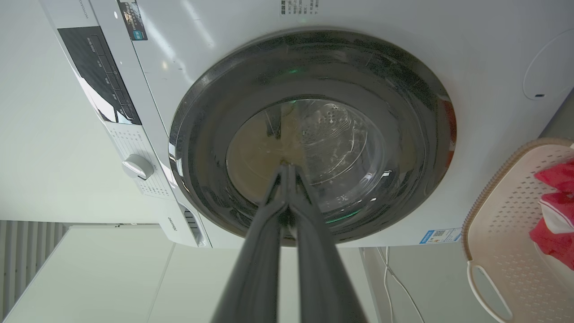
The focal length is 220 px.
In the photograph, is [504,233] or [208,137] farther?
[504,233]

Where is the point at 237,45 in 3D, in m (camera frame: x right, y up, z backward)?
(-0.065, 0.154, -0.306)

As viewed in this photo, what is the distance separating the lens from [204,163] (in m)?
0.398

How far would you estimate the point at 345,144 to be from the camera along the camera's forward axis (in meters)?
0.466

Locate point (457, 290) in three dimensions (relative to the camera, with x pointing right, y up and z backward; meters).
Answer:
(0.556, -0.434, -0.689)

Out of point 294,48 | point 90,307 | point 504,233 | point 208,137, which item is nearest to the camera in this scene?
point 294,48

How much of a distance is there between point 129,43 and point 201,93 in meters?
0.135

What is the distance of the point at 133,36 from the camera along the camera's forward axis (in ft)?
0.999

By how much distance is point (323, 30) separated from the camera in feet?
0.833

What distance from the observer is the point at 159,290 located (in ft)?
3.760

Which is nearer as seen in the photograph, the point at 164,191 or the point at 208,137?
the point at 208,137

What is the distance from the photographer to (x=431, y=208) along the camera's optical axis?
1.758 feet

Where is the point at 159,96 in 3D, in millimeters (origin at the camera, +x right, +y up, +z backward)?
(-203, 98, -356)

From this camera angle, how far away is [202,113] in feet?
1.056

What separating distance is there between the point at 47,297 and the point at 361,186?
5.595 feet

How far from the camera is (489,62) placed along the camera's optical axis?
32.7 cm

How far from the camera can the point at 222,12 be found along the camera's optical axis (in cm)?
28.2

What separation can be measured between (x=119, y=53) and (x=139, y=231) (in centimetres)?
143.8

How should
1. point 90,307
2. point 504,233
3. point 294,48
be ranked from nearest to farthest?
point 294,48, point 504,233, point 90,307

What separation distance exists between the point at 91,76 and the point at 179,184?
0.225 meters

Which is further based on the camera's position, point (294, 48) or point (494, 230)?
point (494, 230)

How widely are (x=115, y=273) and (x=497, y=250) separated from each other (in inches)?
65.37

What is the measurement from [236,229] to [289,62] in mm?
398
